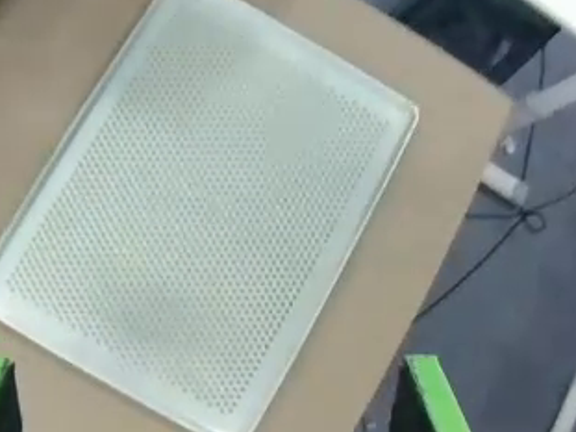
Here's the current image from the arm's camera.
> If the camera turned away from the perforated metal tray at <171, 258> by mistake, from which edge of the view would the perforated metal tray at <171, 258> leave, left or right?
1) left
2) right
1) left
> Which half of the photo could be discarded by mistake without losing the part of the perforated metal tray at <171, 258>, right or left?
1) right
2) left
1) right
